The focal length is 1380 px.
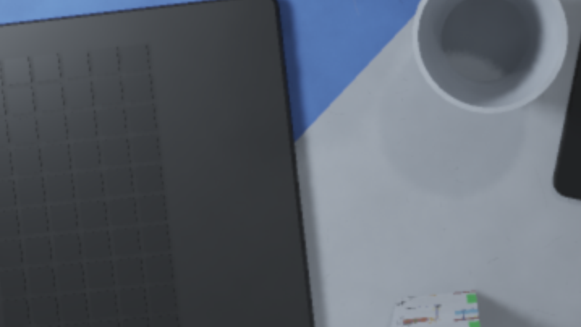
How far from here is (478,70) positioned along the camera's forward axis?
0.851 meters

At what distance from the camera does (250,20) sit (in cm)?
85.7

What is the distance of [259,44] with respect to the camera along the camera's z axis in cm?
85.8

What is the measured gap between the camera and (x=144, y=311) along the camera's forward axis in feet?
2.882

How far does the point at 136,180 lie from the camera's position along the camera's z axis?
0.872 m

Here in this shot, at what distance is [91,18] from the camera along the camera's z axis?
0.868 m
